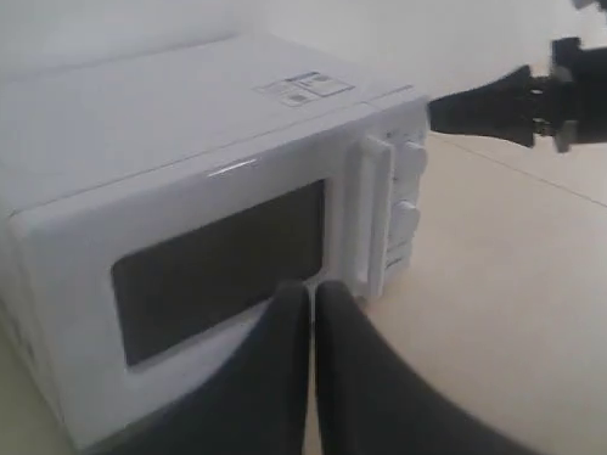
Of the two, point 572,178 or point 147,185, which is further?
point 572,178

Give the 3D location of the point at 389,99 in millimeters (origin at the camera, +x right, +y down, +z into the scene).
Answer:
(90, -134, 615)

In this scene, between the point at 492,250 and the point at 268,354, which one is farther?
the point at 492,250

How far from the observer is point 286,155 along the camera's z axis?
0.520 metres

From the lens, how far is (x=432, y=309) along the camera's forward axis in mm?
755

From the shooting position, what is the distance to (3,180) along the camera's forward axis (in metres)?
0.454

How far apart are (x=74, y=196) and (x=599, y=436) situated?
0.535 meters

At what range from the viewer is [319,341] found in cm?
9.6

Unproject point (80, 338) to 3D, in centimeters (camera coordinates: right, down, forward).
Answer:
(-17.5, 8.7, 48.4)

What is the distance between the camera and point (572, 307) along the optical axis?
0.761 m

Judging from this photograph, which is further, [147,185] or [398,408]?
[147,185]

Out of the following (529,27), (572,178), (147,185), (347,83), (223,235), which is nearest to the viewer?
(147,185)

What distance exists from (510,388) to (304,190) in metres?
0.312

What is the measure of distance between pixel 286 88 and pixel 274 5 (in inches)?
10.63

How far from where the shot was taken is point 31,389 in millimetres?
617

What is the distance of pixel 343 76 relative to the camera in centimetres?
67.1

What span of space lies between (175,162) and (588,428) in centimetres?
47.8

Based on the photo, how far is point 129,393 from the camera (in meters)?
0.547

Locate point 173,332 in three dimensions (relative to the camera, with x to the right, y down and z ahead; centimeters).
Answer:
(-11.7, 9.4, 55.0)

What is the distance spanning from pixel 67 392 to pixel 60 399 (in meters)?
0.015

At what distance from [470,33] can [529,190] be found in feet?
1.300

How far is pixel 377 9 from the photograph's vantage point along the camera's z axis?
996 mm

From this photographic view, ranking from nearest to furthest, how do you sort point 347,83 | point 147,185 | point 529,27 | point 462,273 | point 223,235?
point 147,185, point 223,235, point 347,83, point 462,273, point 529,27
